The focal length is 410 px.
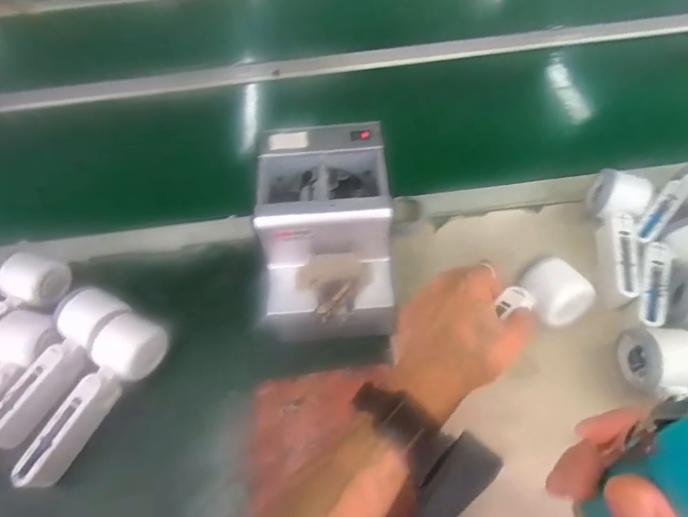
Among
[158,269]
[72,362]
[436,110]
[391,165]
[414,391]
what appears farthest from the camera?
[391,165]

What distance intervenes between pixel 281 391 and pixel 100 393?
17.6 centimetres

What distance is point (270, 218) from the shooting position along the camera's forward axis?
356 mm

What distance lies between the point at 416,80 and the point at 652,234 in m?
0.568

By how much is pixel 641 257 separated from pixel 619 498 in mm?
336

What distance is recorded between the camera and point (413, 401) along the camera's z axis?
0.287 m

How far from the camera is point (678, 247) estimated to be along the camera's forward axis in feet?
1.465

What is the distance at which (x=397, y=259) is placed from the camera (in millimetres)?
501

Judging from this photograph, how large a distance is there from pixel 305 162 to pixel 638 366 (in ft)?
1.208

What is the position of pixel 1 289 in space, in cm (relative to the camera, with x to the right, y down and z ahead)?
(-36.5, 3.3, 44.0)

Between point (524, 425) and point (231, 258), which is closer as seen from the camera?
point (524, 425)

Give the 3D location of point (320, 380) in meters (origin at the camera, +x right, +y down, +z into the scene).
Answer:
(-0.022, 0.114, 0.386)

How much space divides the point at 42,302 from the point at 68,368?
8.8 cm

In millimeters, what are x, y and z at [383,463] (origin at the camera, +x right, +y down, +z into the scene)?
(26, 136, 274)

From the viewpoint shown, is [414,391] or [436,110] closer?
[414,391]

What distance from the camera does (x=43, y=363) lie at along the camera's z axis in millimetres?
401

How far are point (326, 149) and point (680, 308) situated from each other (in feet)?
1.266

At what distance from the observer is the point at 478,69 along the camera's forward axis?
2.655ft

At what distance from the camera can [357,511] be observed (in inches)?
10.25

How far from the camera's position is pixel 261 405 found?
0.375 metres

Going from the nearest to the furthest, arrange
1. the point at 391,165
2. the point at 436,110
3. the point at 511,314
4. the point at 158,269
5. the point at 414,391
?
the point at 414,391
the point at 511,314
the point at 158,269
the point at 436,110
the point at 391,165

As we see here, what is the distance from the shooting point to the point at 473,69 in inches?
32.03

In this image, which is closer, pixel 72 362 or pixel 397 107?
pixel 72 362
